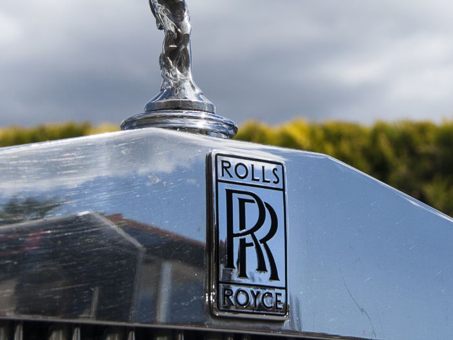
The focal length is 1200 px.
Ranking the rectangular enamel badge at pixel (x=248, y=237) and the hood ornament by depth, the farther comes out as the hood ornament.
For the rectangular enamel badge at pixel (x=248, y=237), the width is 2.6 cm.
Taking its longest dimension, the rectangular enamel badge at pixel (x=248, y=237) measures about 5.7 cm.
